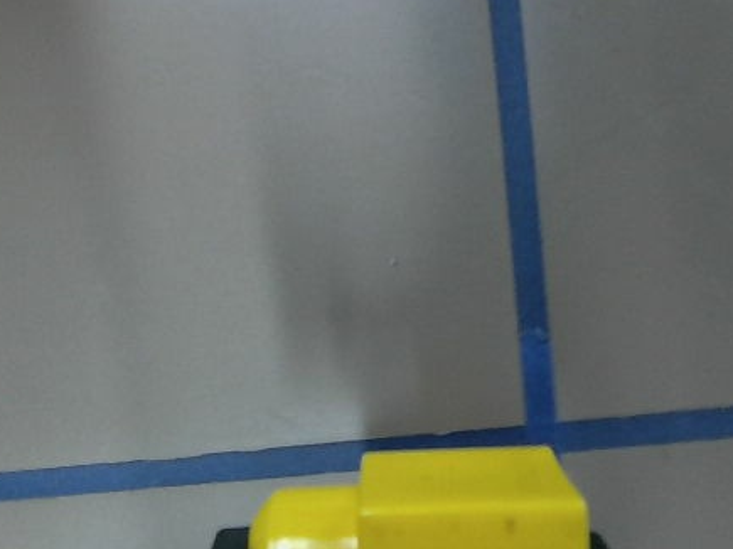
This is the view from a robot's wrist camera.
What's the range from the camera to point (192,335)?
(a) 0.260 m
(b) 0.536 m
(a) 0.260 m
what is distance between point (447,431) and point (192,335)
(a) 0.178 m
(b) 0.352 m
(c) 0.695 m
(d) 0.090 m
(d) 0.090 m
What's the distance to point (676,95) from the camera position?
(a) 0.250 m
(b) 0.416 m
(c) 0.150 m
(a) 0.250 m
